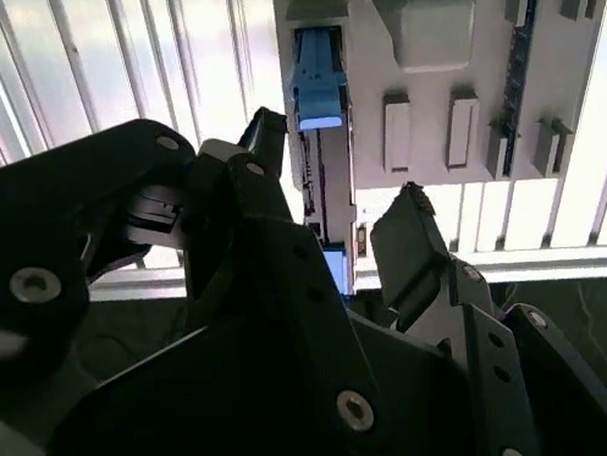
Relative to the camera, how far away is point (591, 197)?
0.391m

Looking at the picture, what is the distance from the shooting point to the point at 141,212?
10.0cm

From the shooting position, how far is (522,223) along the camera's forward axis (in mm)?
407

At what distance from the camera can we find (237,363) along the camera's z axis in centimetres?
7.3

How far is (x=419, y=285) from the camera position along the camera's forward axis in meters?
0.126

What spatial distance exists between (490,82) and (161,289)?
331mm

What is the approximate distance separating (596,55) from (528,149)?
77 mm

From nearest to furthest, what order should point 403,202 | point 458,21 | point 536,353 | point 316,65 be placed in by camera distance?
point 536,353 → point 403,202 → point 458,21 → point 316,65

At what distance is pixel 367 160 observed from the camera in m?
0.364

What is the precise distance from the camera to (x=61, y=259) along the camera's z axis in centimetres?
6.8

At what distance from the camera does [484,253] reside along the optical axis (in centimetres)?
42.7

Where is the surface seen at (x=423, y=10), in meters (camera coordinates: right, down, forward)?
(0.045, -0.081, 0.176)

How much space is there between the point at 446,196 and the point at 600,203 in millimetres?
129

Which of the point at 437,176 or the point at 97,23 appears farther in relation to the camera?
the point at 437,176

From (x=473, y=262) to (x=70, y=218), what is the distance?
1.323 ft

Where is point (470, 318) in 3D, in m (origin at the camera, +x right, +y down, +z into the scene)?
(0.033, 0.018, 0.096)

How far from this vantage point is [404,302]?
128 mm

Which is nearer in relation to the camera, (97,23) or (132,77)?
(97,23)

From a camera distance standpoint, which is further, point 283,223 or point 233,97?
point 233,97

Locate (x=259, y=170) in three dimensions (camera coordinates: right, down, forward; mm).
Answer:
(-10, -14, 114)

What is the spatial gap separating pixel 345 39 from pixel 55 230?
9.75 inches

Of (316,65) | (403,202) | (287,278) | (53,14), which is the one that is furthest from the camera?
(53,14)

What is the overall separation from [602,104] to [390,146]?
15.9cm
